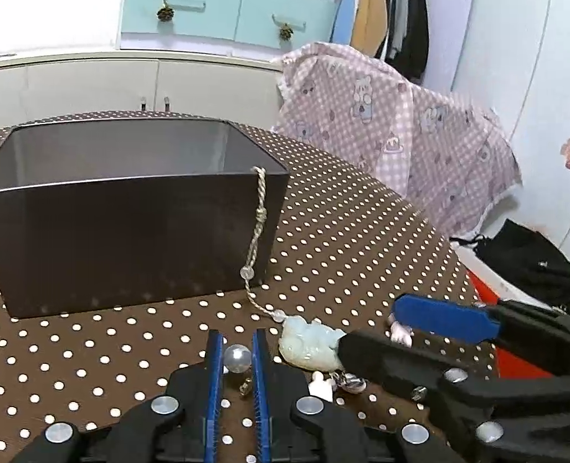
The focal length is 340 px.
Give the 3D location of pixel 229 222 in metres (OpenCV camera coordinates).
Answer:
(-0.025, -0.004, 0.152)

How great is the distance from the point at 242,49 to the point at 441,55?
2.827ft

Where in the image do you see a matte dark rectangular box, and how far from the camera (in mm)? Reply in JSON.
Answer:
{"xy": [129, 239], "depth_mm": 130}

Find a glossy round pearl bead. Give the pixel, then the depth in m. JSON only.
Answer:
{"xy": [237, 358], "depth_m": 0.124}

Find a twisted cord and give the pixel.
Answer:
[259,222]

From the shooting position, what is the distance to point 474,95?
3.977 ft

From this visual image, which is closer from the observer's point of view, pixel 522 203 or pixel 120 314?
pixel 120 314

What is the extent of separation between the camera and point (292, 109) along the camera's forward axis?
3.506ft

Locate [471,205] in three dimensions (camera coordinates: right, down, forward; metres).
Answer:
(0.637, -0.096, 1.043)

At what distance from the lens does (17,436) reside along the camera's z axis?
0.251ft

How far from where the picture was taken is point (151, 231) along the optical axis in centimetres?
13.4

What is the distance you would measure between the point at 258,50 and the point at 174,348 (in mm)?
1125

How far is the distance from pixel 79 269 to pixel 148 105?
89.3cm

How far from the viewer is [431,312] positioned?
163mm

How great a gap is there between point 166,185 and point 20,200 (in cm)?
5.7

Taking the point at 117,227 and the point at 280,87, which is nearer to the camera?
the point at 117,227

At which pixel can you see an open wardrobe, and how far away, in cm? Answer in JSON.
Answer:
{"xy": [389, 7], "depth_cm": 108.1}

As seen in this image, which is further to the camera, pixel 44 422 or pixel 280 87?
pixel 280 87

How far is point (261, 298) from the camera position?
17.9 centimetres

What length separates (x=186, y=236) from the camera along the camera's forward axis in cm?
14.4

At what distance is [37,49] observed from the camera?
2.992 feet
